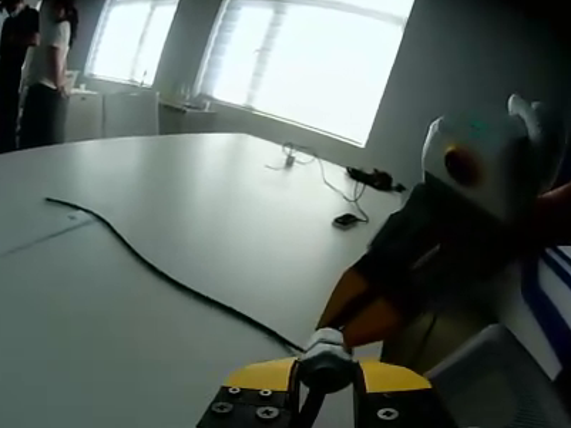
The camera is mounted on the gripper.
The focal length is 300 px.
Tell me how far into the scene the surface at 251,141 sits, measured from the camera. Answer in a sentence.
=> I'd estimate 1.91 m.
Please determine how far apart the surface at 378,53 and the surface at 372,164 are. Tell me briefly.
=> Just about 0.92 m.
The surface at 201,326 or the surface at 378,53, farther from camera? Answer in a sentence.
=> The surface at 378,53 is the farther one.
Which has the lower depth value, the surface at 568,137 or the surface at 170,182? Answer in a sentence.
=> The surface at 170,182 is nearer.
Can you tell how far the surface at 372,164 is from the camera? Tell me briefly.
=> Maybe 2.23 m.
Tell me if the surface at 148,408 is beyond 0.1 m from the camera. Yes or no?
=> Yes
